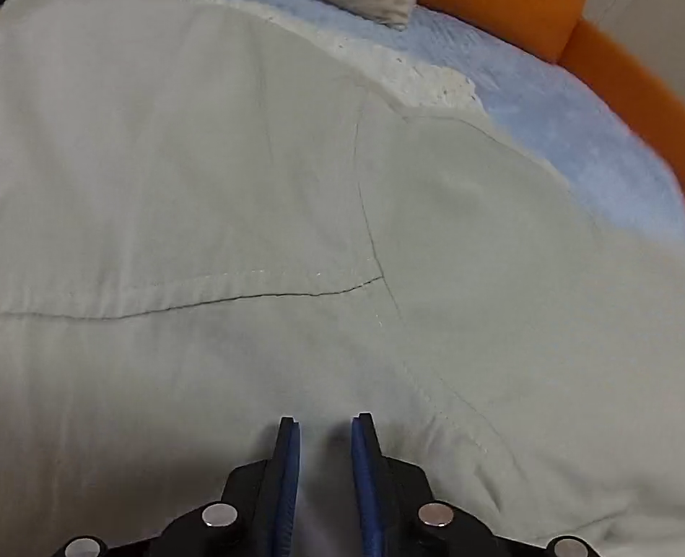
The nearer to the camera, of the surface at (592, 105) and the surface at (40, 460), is the surface at (40, 460).
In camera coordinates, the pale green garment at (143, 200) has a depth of 13 centimetres.
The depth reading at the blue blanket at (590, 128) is 53 centimetres.
